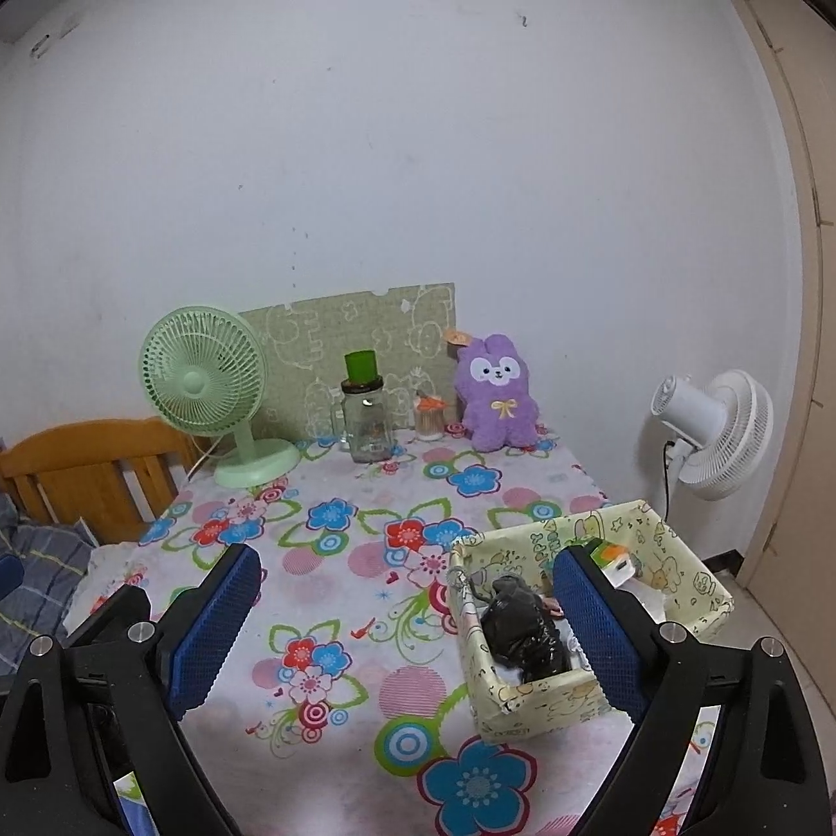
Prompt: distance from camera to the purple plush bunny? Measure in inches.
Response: 26.5 in, roughly.

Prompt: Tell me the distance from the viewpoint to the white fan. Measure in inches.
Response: Close to 23.9 in.

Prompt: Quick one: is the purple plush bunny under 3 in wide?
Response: No.

